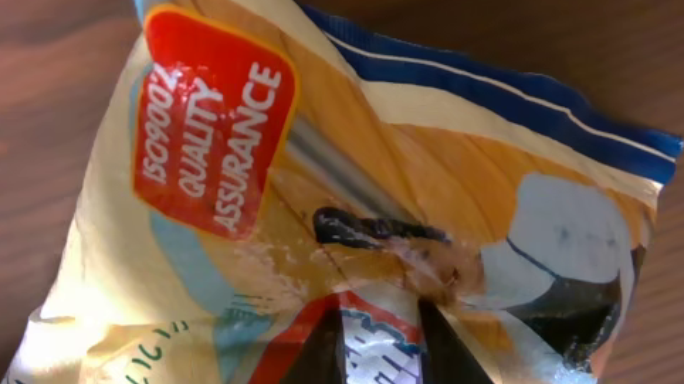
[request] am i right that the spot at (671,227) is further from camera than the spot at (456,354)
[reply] yes
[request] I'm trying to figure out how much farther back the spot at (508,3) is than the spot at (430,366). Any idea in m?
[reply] 0.037
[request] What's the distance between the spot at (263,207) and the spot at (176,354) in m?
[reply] 0.042
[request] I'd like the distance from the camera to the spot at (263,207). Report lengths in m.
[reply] 0.093
